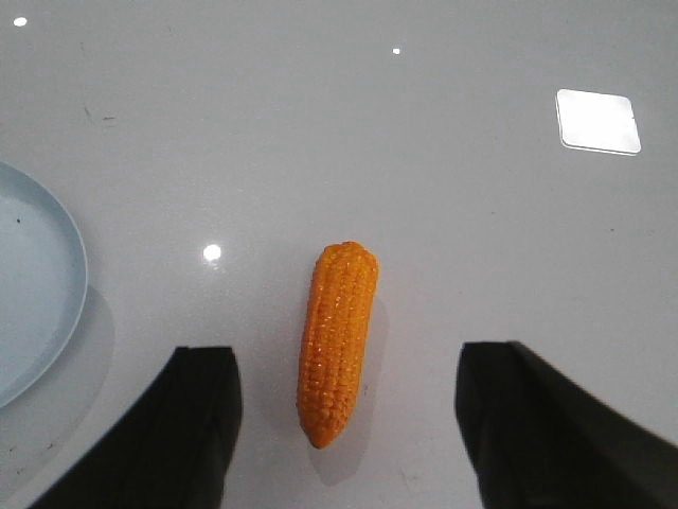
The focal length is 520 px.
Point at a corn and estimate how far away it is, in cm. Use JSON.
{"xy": [346, 269], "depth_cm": 35.6}
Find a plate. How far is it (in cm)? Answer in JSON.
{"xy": [43, 260], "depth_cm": 39.6}
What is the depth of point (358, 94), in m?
0.510
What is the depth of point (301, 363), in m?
0.332
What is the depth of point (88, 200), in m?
0.427
